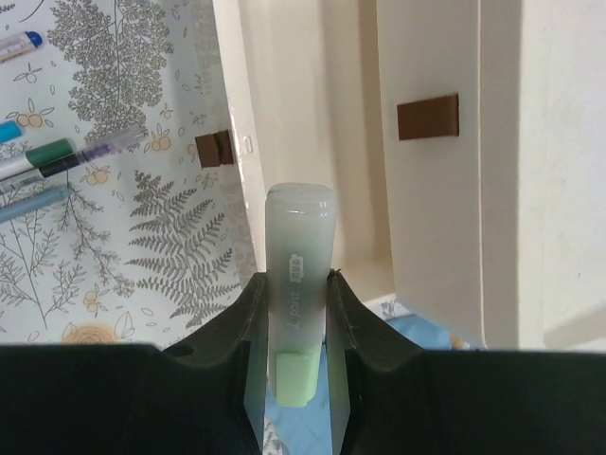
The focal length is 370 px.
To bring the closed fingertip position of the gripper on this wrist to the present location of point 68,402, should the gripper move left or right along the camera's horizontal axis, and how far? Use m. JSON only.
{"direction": "left", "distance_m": 0.018}

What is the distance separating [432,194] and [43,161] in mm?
289

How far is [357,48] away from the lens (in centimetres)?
29.2

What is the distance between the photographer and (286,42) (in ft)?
0.89

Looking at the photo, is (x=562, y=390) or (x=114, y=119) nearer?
(x=562, y=390)

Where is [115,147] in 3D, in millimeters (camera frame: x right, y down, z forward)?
(-157, -70, 307)

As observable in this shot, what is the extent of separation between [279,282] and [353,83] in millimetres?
215

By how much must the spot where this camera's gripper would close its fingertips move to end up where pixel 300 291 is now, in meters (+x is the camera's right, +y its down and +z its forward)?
(0.000, 0.003, -0.011)

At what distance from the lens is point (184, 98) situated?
1.077ft

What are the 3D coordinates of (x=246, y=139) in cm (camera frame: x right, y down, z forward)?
(-3.2, -5.1, 20.9)

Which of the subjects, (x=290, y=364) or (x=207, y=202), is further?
(x=207, y=202)

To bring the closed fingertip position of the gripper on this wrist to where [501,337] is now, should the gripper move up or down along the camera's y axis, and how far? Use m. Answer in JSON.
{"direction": "down", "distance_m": 0.034}

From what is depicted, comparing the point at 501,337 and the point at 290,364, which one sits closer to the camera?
the point at 290,364

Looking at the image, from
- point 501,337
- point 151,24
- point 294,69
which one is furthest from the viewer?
point 151,24

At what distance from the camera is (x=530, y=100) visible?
154mm

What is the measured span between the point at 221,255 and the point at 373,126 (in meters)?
0.19

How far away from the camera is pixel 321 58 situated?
28.3 cm

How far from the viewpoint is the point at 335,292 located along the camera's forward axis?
11.8 centimetres

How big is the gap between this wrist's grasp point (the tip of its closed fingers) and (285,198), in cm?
3.9

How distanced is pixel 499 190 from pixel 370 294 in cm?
12.6

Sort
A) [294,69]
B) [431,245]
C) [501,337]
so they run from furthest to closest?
[294,69], [431,245], [501,337]

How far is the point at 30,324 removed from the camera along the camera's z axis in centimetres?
31.0

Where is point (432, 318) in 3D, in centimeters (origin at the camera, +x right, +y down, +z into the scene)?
(8.0, 5.4, 23.2)

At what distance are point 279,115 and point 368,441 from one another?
246mm

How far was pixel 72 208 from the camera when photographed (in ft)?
1.01

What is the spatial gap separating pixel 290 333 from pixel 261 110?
178mm

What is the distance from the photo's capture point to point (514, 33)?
15.0 centimetres
